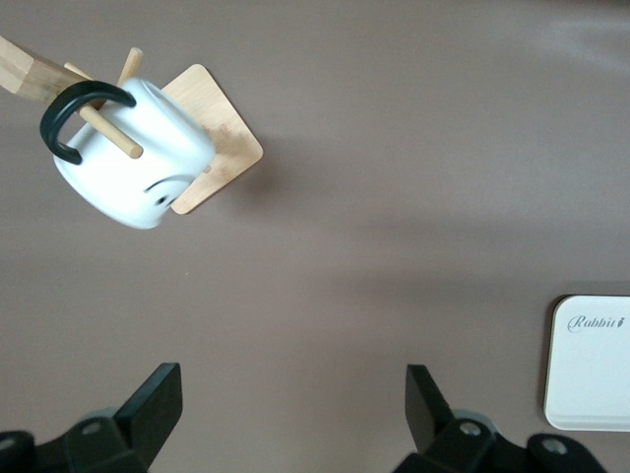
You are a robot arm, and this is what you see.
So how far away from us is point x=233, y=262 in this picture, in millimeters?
About 584 mm from the camera.
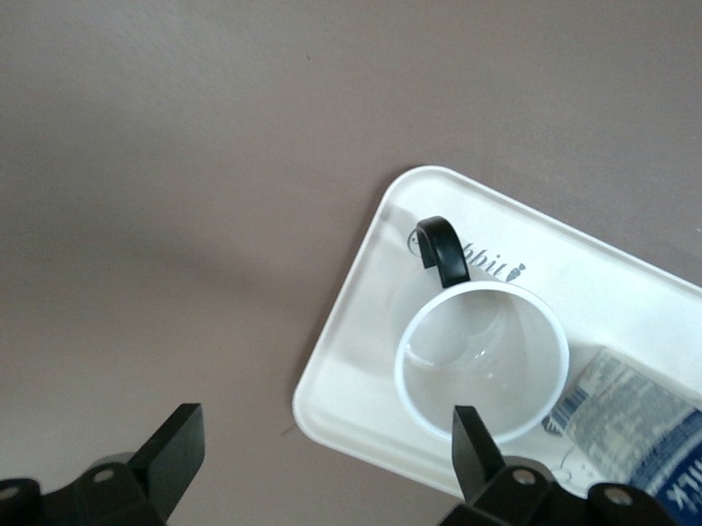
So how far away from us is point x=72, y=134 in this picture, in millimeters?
About 284 mm from the camera.
